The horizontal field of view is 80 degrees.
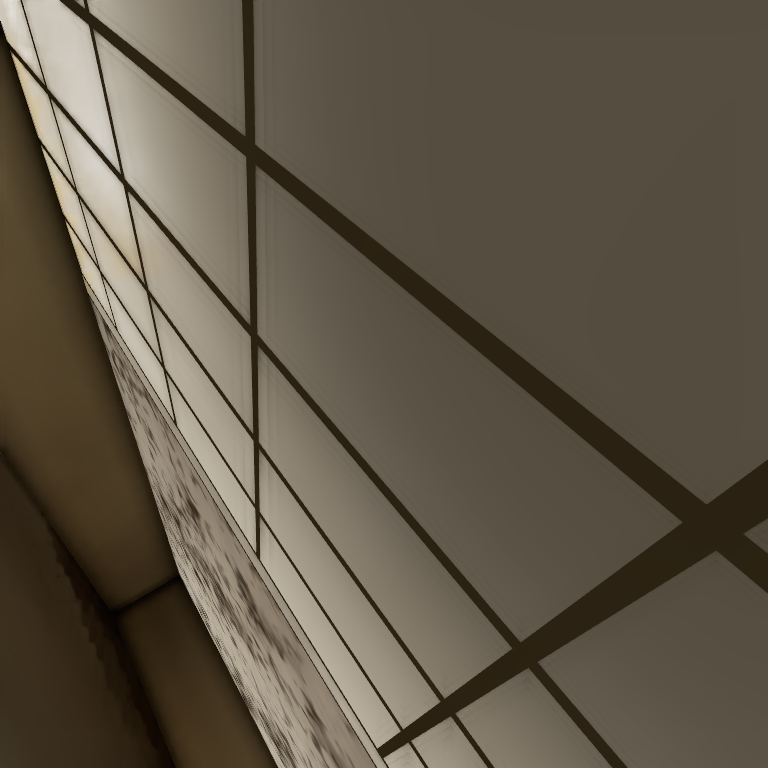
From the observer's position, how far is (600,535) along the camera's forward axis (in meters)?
0.091

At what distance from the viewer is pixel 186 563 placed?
888 millimetres

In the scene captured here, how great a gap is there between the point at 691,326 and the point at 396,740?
272 millimetres

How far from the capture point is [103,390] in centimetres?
67.3

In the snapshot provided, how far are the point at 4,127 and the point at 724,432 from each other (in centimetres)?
58.4

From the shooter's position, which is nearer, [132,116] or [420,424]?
[420,424]

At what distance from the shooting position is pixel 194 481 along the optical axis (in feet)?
1.496

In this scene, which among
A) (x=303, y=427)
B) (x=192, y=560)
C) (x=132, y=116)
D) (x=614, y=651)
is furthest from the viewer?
(x=192, y=560)

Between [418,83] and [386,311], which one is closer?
[418,83]

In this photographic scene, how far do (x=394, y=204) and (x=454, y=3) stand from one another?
3.6 cm

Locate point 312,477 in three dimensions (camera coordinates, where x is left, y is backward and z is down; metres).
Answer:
(0.031, -0.202, 0.041)

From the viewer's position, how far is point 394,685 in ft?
0.713

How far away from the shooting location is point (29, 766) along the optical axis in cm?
26.3

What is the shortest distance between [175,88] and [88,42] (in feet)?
0.346

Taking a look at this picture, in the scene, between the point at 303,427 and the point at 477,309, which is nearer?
the point at 477,309

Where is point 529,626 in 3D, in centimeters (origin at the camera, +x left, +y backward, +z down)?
(-3.8, -12.0, 6.3)

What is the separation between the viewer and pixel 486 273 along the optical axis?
90 millimetres

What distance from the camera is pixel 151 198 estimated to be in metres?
0.235

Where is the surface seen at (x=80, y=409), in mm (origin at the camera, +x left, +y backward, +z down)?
(442, -669, 37)

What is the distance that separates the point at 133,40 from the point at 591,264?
0.674 ft

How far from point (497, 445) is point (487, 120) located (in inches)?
2.56

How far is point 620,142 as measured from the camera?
6.4cm

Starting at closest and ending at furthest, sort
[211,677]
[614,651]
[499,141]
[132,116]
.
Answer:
[499,141] → [614,651] → [132,116] → [211,677]
